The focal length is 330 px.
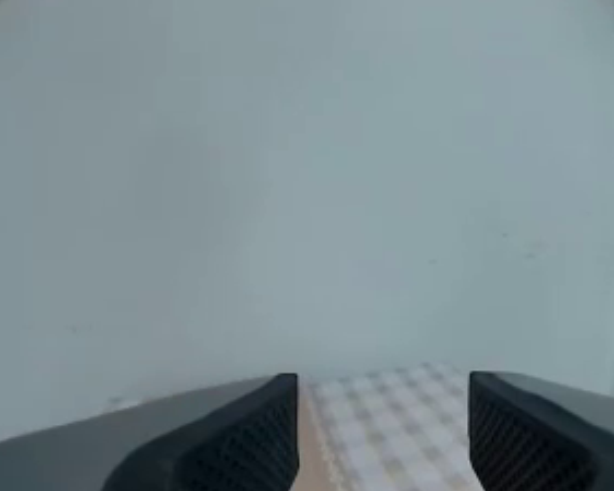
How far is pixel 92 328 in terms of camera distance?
0.710 metres

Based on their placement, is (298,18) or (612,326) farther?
(612,326)

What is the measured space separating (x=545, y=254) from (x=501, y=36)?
2.551ft

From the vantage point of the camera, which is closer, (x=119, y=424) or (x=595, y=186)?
(x=119, y=424)

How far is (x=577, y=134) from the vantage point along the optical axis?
943mm

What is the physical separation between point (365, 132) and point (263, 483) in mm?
803

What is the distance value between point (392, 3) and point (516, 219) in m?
0.768

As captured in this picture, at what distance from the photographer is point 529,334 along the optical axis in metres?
0.957

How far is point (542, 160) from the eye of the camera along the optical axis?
91.4cm

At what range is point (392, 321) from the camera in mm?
843

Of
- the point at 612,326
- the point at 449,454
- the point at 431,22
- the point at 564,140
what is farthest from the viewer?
the point at 612,326

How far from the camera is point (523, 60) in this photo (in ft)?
2.823

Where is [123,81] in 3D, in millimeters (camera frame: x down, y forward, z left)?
(-352, 674, 426)

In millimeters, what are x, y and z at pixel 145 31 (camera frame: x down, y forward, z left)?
(-477, 667, 396)

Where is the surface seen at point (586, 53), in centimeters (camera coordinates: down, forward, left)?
(-80.7, 91.9, -113.1)

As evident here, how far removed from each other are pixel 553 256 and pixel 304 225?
0.891 metres

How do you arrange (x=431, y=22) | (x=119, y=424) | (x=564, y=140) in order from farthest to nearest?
(x=564, y=140) → (x=431, y=22) → (x=119, y=424)

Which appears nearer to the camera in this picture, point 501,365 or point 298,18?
point 298,18

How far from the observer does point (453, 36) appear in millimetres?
803

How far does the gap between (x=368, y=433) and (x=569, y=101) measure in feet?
4.254

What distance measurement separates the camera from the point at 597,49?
93.1 cm

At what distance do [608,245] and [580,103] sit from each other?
62.4 cm

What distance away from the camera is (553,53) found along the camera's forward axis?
88.4cm
